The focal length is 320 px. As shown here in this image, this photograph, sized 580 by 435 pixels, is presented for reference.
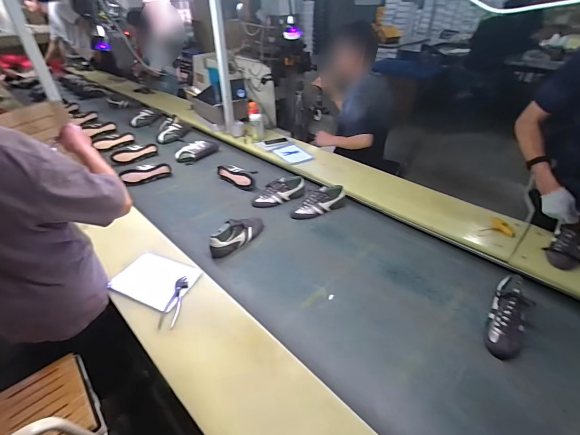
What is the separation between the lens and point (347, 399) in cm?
89.9

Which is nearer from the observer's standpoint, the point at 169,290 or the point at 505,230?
the point at 169,290

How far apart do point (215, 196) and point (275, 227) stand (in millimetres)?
466

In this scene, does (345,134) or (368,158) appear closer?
(345,134)

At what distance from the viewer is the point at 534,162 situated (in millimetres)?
1256

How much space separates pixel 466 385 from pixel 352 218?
2.594ft

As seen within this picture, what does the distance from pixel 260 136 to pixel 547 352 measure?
182.3 cm

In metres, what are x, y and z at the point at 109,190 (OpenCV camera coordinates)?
(-0.463, -0.069, 0.809)

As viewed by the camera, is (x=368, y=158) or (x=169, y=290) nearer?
(x=169, y=290)

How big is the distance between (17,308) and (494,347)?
4.477ft

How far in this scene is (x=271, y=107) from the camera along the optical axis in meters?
2.517

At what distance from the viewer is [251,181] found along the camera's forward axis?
175.3 cm

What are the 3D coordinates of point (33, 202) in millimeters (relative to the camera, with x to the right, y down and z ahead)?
(-572, -34, 704)

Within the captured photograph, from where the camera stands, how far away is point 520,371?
0.845m

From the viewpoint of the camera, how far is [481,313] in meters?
0.972

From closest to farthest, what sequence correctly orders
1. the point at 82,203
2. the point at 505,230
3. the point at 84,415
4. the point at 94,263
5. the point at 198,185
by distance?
the point at 82,203 → the point at 84,415 → the point at 94,263 → the point at 505,230 → the point at 198,185

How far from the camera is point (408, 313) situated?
1.020 meters

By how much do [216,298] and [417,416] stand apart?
642 mm

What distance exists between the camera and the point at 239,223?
1283mm

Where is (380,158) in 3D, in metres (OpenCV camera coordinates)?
(0.590, -0.382, 2.047)

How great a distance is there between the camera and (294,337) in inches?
41.11

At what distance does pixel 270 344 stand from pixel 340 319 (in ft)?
1.037

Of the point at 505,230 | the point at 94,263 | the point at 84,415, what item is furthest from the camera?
the point at 505,230
